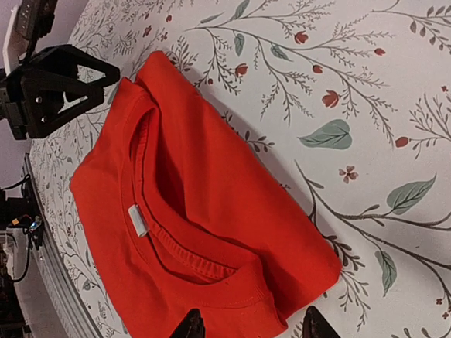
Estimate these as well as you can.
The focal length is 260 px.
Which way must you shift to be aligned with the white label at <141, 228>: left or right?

Left

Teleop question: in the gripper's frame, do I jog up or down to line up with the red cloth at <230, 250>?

Down

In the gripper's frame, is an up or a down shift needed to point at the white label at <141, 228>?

Down

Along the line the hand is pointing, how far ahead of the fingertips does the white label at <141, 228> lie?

9.7 centimetres

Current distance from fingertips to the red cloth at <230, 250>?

7.1 centimetres

